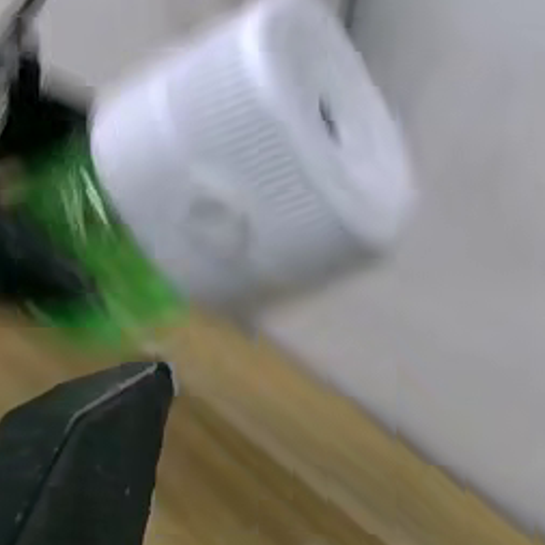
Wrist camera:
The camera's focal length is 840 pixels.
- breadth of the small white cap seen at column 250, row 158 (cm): 6.1
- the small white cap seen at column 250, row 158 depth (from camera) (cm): 15.2
